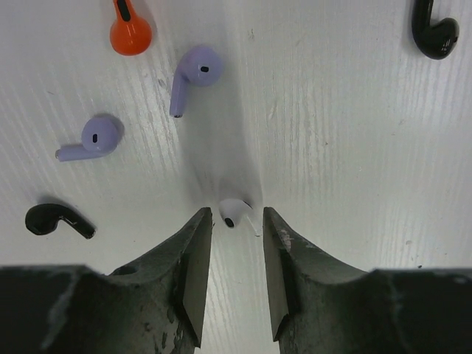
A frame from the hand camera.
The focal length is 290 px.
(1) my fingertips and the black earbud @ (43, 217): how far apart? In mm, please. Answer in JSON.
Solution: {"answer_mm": 97}
